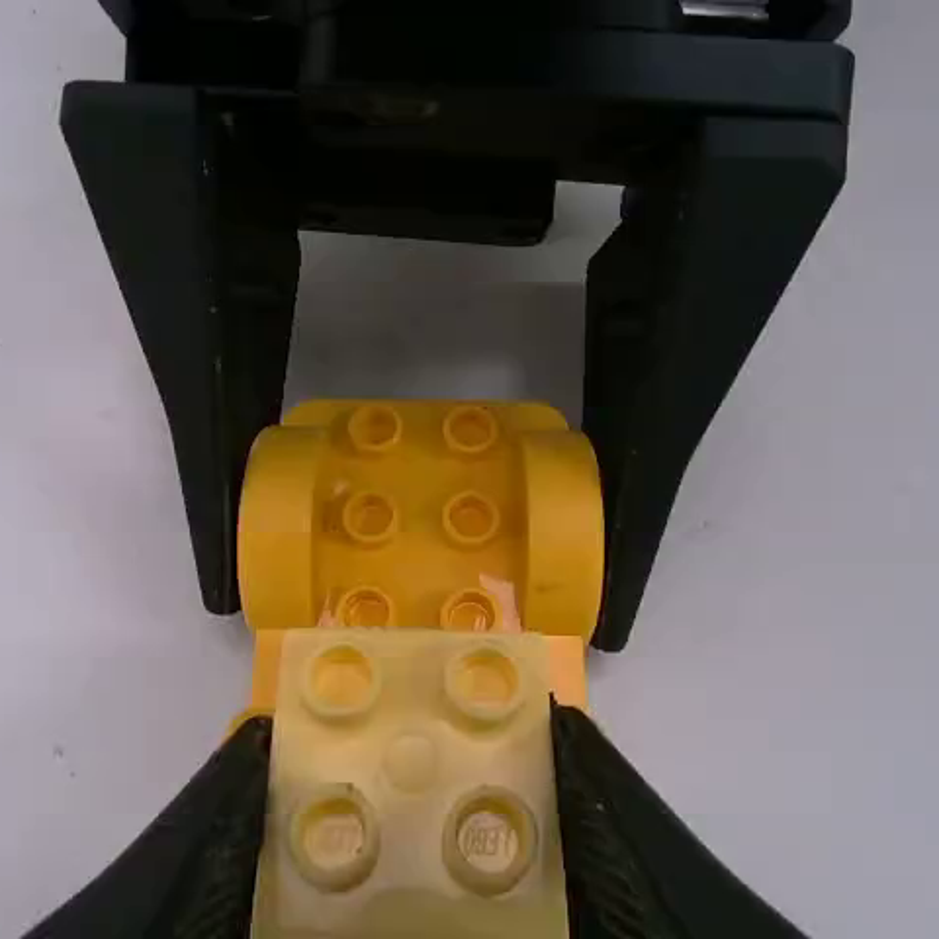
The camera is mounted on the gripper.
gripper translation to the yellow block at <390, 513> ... 0.4 cm left, 1.3 cm up, 3.8 cm forward
